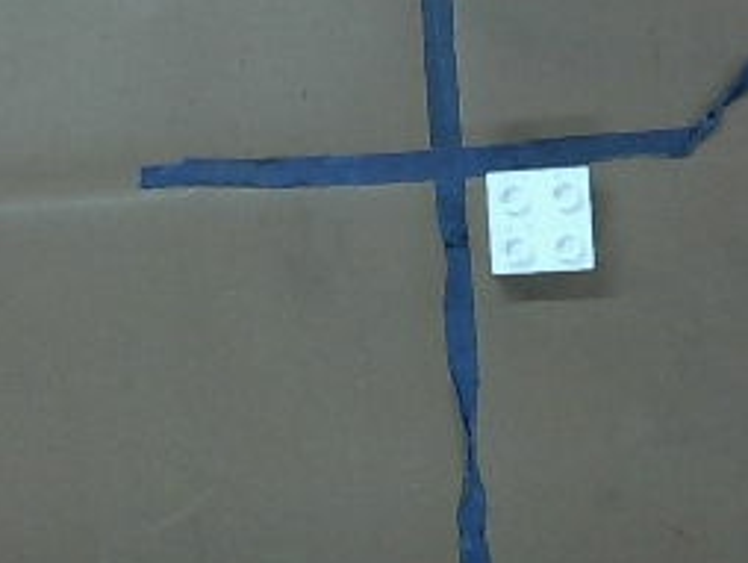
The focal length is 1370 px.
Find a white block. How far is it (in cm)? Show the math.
Location: (540, 204)
Edges: (489, 224), (591, 217)
Apparent span = √((591 − 489)² + (224 − 217)²) = 102 px
Actual span ≈ 3.2 cm
Distance from the camera = focal length × actual span ÷ apparent span = 1370 × 3.2 ÷ 102 = 43.0 cm
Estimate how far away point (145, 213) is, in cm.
45.6
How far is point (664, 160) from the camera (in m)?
0.44
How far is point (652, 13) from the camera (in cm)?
44.1
